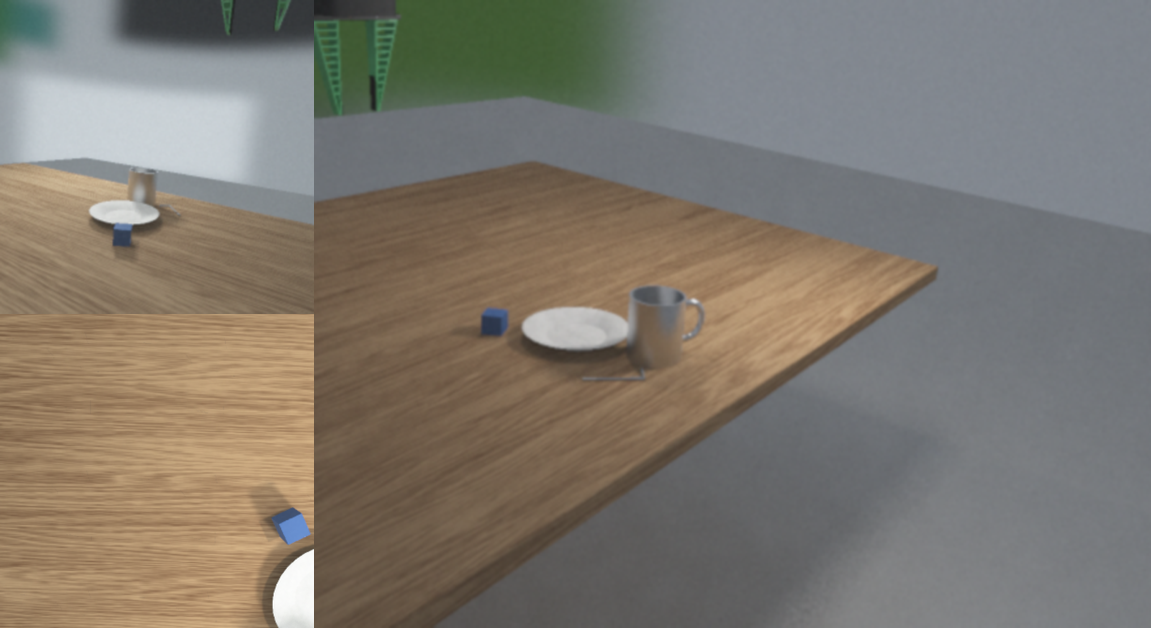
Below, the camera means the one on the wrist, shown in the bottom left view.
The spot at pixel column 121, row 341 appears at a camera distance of 43.7 centimeters.
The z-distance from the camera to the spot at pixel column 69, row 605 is 48.3 centimeters.
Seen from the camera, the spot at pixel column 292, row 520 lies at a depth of 44.0 centimeters.
